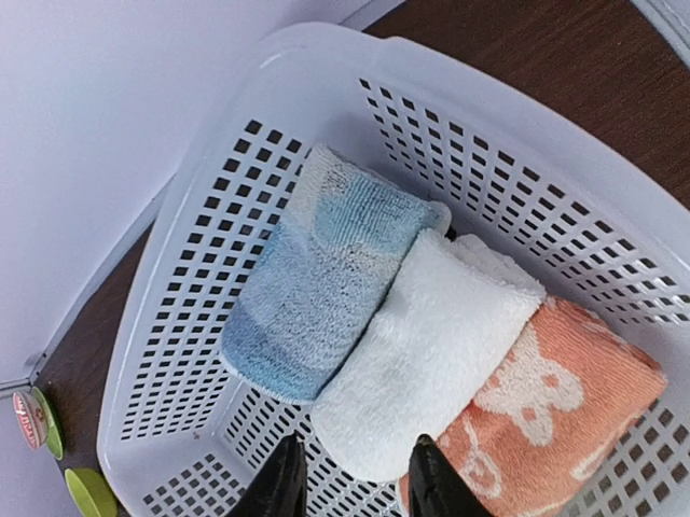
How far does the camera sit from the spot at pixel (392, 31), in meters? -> 0.22 m
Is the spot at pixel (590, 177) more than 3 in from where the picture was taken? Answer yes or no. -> Yes
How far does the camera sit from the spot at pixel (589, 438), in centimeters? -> 11 cm
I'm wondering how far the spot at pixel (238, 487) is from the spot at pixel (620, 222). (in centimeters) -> 31 cm
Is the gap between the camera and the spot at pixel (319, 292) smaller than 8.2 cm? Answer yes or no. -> No
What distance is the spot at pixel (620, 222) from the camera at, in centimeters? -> 9 cm
